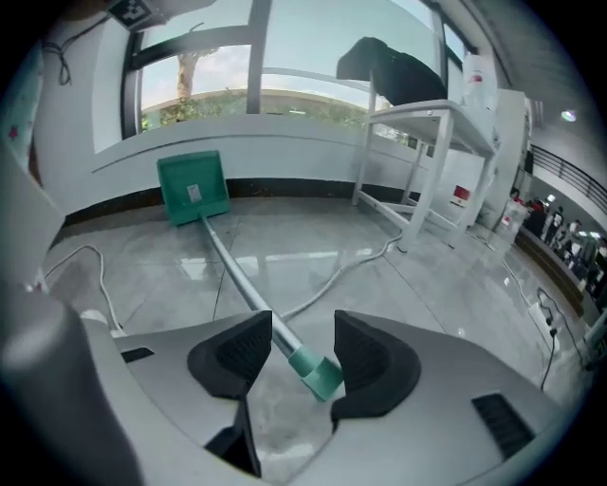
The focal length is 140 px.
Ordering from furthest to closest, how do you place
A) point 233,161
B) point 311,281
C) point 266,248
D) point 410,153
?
point 410,153 > point 233,161 > point 266,248 > point 311,281

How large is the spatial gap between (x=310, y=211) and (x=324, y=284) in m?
0.385

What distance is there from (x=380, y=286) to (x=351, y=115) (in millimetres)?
1190

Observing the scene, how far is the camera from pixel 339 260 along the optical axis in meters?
0.352

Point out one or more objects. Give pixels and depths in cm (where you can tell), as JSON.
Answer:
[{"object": "white-framed bench", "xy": [416, 161], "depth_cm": 63.0}, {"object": "green end cap", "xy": [321, 375]}]

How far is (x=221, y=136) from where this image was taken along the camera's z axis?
1.700 feet

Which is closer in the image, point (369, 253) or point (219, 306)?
point (219, 306)

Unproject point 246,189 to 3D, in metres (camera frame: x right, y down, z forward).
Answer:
(-0.283, -0.255, 0.684)

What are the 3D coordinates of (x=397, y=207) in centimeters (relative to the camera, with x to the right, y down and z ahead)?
(42.4, -14.1, 55.7)

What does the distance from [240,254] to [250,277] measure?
0.269ft

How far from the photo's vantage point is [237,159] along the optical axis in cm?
59.7

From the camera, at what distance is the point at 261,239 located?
1.306ft

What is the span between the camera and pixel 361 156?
0.600 metres

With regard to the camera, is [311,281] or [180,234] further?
[180,234]

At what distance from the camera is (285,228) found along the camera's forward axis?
0.464m

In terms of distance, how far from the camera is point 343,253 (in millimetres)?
376

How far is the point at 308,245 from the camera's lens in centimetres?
39.6

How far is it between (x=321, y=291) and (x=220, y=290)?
0.191m
